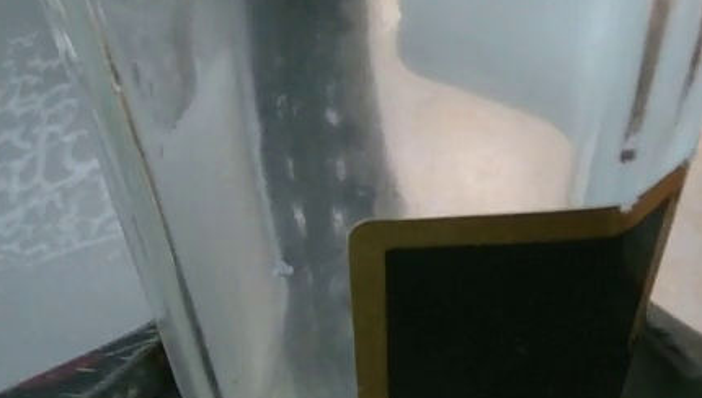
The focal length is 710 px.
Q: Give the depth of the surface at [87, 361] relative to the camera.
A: Approx. 103 millimeters
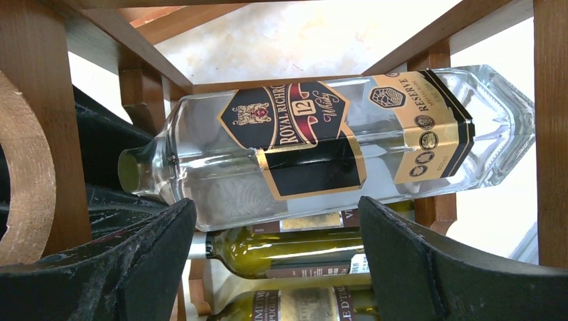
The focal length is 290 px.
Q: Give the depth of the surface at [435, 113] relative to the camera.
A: Approx. 152 millimeters
